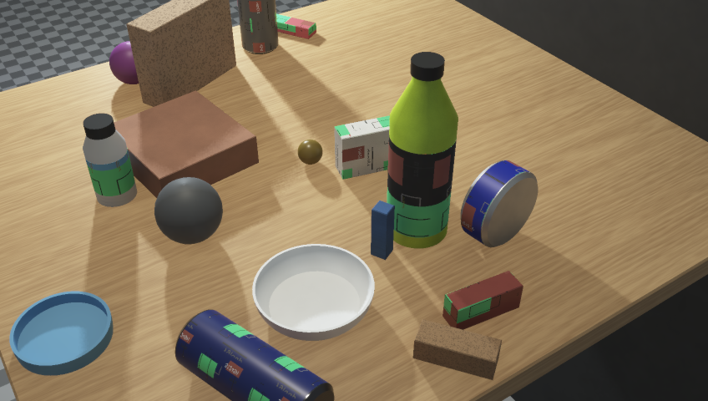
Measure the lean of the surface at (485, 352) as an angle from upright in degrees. 90°.
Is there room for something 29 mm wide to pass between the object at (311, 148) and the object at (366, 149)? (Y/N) N.
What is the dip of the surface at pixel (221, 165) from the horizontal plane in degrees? 90°.
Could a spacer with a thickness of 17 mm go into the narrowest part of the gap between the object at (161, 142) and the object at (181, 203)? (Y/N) Y.
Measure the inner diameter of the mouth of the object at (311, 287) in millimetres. 107 mm.
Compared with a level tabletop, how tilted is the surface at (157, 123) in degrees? 0°.
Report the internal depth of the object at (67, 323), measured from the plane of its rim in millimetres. 11 mm.
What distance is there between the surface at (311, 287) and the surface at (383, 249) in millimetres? 83 mm.
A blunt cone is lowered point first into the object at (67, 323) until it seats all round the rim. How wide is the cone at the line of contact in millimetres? 80 mm.
